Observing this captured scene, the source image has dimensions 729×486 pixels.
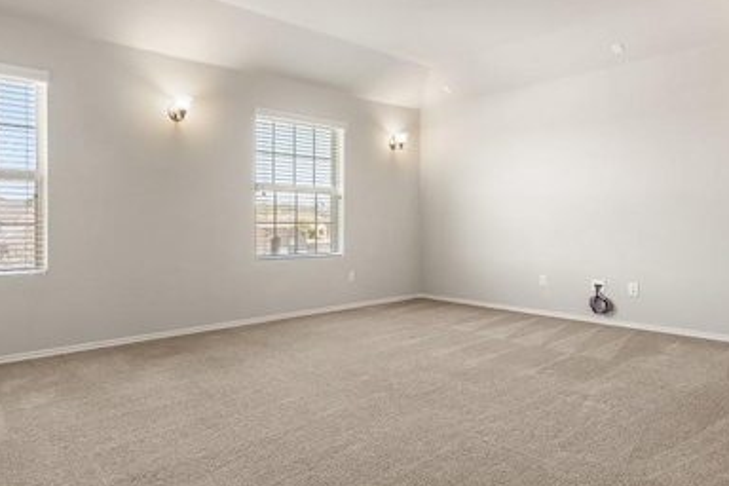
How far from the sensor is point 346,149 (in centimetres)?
630

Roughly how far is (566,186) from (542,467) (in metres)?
4.09

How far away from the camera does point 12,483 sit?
1998mm

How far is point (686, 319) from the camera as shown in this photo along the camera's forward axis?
524 centimetres

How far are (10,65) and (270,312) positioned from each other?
326 cm

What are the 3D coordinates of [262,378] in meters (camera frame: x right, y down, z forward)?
(-0.72, 0.93, 3.50)

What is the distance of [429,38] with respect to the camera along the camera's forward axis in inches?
205

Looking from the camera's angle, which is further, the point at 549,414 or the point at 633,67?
the point at 633,67

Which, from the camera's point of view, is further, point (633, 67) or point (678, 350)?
point (633, 67)

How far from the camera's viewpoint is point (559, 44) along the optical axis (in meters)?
5.31

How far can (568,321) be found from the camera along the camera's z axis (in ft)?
18.8

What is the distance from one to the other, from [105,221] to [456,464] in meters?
3.32

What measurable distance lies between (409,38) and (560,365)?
326cm

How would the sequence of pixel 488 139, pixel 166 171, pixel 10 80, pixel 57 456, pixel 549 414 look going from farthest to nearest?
pixel 488 139, pixel 166 171, pixel 10 80, pixel 549 414, pixel 57 456

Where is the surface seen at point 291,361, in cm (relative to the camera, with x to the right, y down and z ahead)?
(-58, 91, 394)

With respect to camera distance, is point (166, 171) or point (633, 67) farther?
point (633, 67)

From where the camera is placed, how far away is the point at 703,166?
5.10 m

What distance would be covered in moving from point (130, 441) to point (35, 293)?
1.98 m

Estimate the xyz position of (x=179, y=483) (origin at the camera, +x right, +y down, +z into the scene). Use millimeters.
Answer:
(-785, 1006, 2100)

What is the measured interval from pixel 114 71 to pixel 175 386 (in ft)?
8.84

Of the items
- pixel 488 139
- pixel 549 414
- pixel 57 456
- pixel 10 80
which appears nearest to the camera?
pixel 57 456

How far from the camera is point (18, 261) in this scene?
3709 millimetres

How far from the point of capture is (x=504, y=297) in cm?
643
